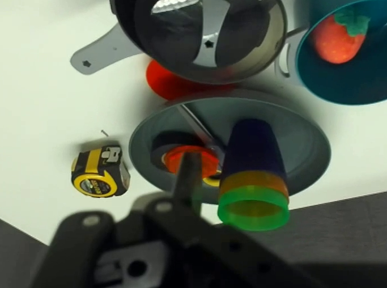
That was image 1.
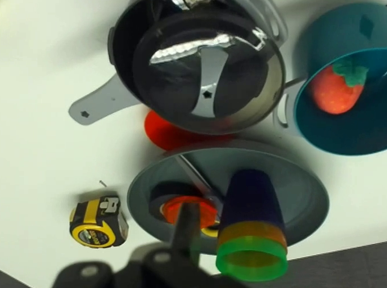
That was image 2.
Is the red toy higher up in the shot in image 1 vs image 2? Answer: Yes.
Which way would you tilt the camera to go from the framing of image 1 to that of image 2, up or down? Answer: Up.
